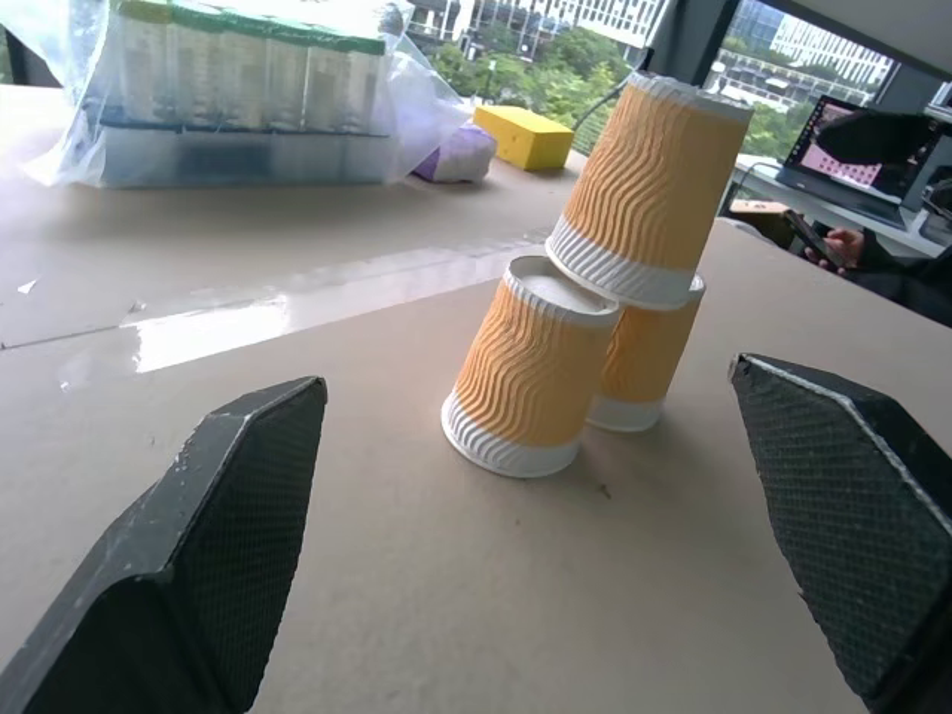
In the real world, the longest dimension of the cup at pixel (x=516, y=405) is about 3.5 in.
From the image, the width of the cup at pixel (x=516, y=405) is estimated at 2.2 in.
